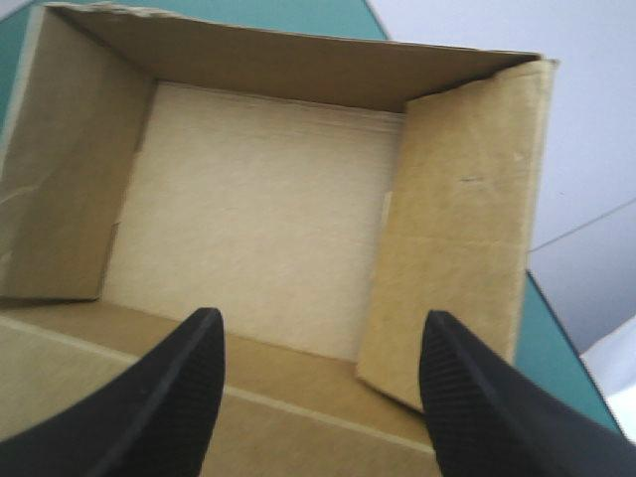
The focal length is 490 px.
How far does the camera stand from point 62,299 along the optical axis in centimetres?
34.3

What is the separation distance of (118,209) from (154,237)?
36 millimetres

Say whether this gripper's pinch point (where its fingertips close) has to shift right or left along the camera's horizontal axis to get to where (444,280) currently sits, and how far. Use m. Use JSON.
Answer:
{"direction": "right", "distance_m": 0.068}

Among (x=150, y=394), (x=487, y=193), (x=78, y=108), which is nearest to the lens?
(x=150, y=394)

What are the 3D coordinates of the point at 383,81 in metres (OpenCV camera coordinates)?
(0.041, -0.084, 0.308)

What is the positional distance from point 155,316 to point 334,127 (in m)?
0.193

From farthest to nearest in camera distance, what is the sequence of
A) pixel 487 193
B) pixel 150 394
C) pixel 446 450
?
pixel 487 193 > pixel 446 450 > pixel 150 394

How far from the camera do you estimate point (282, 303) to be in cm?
35.2

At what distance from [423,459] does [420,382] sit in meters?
0.126

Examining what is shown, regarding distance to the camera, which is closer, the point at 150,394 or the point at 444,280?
the point at 150,394

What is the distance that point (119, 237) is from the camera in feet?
1.270

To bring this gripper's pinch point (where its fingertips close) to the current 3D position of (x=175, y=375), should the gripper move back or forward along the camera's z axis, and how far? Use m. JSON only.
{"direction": "back", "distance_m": 0.035}

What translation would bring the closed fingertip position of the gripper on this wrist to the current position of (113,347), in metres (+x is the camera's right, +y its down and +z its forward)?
(-0.112, 0.040, 0.146)

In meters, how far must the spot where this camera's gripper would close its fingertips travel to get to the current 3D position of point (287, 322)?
0.233

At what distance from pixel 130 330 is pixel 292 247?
0.120m

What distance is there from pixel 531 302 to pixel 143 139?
31.4cm

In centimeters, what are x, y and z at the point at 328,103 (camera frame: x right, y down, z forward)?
(0.9, -8.4, 36.8)

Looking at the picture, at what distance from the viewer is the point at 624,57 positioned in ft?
1.269

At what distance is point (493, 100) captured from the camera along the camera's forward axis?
0.268m

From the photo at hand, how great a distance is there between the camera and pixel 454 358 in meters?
0.096

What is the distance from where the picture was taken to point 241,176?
0.374 m

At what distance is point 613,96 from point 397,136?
0.177 m

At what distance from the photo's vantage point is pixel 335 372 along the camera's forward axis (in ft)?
1.028

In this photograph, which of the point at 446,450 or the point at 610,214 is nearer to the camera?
the point at 446,450

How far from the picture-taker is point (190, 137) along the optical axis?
388 millimetres

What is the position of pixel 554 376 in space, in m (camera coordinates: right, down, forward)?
(0.154, 0.105, 0.322)
